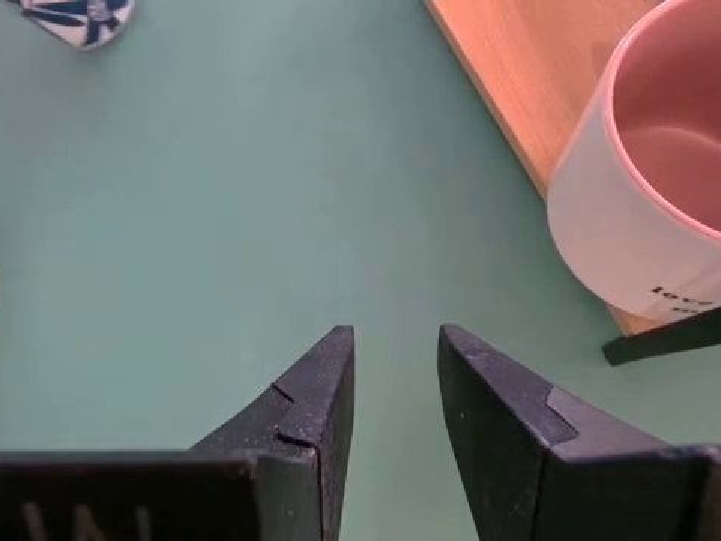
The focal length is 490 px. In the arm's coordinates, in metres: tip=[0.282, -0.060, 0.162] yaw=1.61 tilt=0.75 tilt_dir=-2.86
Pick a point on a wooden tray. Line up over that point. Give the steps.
Wooden tray: at (532, 45)
Spot straight below the gripper: (447, 412)
Error right in the image ~ 0.061 m
Error up in the image ~ 0.192 m
Image right, in the arm's axes = (cos(yaw), sin(yaw)) = (cos(1.61), sin(1.61)) = (-0.039, 0.999)
Image up, in the arm's axes = (-sin(yaw), cos(yaw)) = (-0.999, -0.039)
Move = error right * image right + error up * image up = 0.061 * (-0.039, 0.999) + 0.192 * (-0.999, -0.039) = (-0.194, 0.053) m
New position = tip + move = (0.282, -0.060) + (-0.194, 0.053) = (0.088, -0.007) m
Distance to move = sqrt((-0.194)**2 + 0.053**2) = 0.201 m
Lined up to begin with (within 0.02 m)? 0.201 >= 0.02, so no
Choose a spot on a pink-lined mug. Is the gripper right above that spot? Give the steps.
Pink-lined mug: at (696, 197)
Spot straight below the gripper: (447, 412)
Error right in the image ~ 0.117 m
Error up in the image ~ 0.085 m
Image right, in the arm's axes = (cos(yaw), sin(yaw)) = (cos(1.61), sin(1.61)) = (-0.039, 0.999)
Image up, in the arm's axes = (-sin(yaw), cos(yaw)) = (-0.999, -0.039)
Move = error right * image right + error up * image up = 0.117 * (-0.039, 0.999) + 0.085 * (-0.999, -0.039) = (-0.089, 0.114) m
New position = tip + move = (0.282, -0.060) + (-0.089, 0.114) = (0.193, 0.054) m
Distance to move = sqrt((-0.089)**2 + 0.114**2) = 0.145 m
Lined up (within 0.02 m)? 0.145 >= 0.02, so no
